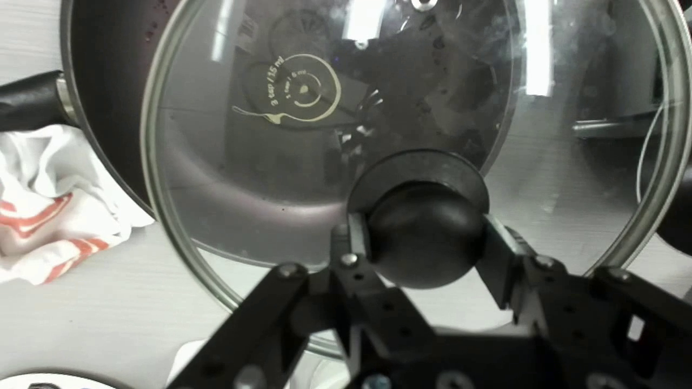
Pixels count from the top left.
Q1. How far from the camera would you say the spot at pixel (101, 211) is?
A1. 36.6 cm.

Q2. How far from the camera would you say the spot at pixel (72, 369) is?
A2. 54.7 cm.

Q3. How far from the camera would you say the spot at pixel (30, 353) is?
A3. 52.8 cm.

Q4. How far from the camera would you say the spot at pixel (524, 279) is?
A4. 12.1 cm.

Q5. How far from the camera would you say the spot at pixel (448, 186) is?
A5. 15.9 cm.

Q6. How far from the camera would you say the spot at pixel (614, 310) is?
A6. 11.4 cm.

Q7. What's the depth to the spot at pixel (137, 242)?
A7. 43.5 cm.

